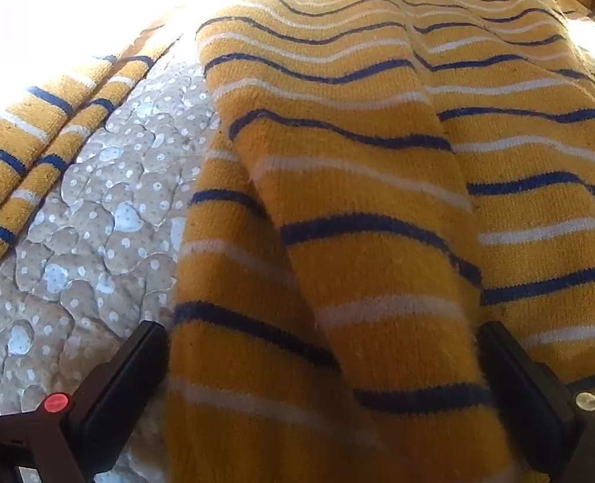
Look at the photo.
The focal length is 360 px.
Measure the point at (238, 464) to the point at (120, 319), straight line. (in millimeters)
~62 mm
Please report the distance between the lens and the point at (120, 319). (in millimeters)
Looks like 109 mm.
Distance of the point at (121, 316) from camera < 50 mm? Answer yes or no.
No.
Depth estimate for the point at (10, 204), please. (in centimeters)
Roughly 12.5 cm from the viewpoint.
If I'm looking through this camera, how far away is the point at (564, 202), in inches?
About 4.1 in.
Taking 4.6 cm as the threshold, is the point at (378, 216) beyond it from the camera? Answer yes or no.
Yes.
